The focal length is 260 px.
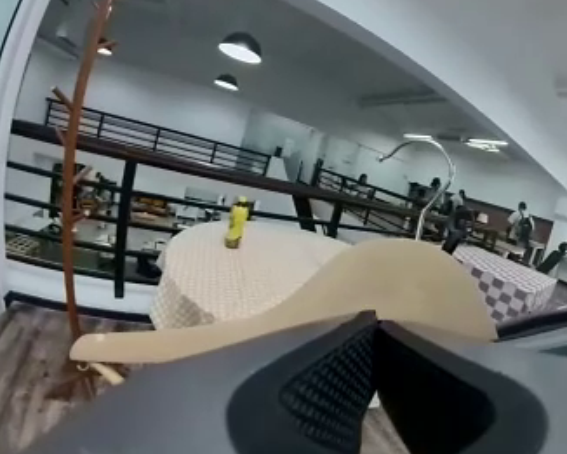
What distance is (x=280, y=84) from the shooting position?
20.808 ft

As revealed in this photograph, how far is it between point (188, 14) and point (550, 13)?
6325 millimetres

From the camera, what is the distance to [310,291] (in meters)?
0.152

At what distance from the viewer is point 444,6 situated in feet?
5.002

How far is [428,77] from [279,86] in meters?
5.311

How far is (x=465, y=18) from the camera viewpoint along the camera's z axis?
62.77 inches

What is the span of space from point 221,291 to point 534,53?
4.235m

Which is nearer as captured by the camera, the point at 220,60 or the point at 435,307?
the point at 435,307

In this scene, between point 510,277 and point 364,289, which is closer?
point 364,289

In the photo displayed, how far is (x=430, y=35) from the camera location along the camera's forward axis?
160.3 cm

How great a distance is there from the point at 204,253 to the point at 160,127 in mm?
6904

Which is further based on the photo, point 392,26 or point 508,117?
point 508,117

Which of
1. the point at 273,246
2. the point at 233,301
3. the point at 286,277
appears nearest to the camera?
the point at 233,301

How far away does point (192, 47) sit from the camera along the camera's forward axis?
5821mm

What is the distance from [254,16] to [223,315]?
5343mm

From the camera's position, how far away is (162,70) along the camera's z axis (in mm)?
5982

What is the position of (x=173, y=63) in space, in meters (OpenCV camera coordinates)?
(-2.983, -3.854, 5.960)

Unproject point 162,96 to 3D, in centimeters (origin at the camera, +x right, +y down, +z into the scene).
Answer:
(-330.4, -319.5, 646.9)

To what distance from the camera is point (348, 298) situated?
0.459ft

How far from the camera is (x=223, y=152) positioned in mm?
7532

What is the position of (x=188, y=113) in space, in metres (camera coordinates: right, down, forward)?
(-2.651, -2.884, 6.835)

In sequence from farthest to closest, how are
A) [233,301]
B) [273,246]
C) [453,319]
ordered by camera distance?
[273,246] → [233,301] → [453,319]

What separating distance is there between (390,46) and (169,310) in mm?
2065
